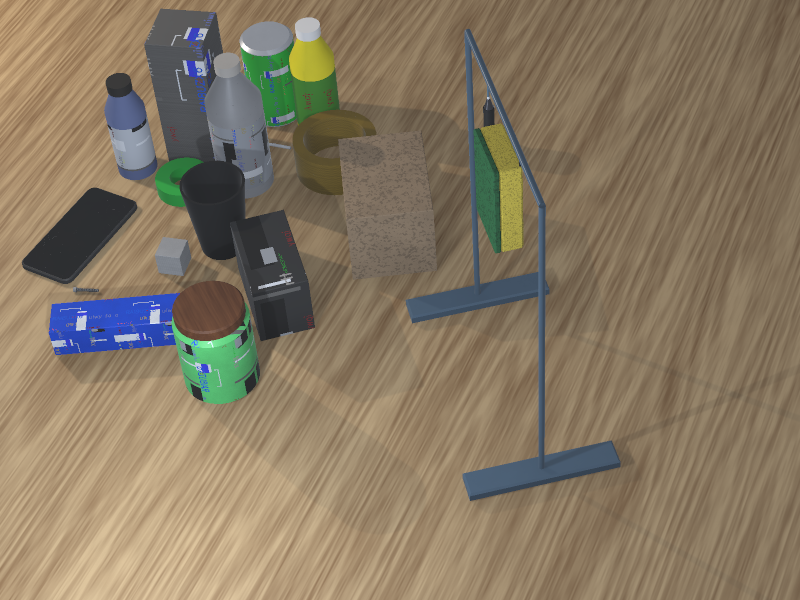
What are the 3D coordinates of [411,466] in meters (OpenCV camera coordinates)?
(0.012, 0.173, 1.759)

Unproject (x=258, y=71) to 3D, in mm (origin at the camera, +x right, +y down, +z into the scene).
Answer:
(-173, -280, 2072)

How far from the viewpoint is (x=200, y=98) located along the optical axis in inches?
79.29

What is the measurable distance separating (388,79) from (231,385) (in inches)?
22.18

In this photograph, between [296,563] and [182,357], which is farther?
[182,357]

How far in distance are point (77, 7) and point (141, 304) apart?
2.063ft

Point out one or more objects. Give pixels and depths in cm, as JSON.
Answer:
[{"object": "cup", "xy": [214, 205], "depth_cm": 190.4}, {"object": "jar", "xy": [215, 342], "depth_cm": 175.8}]

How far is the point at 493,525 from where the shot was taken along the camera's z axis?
1702 millimetres

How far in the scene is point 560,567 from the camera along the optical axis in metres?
1.66

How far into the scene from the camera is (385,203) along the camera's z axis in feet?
6.20

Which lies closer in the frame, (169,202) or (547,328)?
(547,328)

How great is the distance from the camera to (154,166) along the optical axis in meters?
2.09

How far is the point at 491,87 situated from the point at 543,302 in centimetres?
20.6

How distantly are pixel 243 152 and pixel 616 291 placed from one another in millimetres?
469

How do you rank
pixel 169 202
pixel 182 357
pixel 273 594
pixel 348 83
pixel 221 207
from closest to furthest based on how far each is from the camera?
pixel 273 594 < pixel 182 357 < pixel 221 207 < pixel 169 202 < pixel 348 83

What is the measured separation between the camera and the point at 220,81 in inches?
76.75

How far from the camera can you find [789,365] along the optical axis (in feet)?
5.98

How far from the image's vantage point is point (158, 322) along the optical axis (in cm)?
186.7
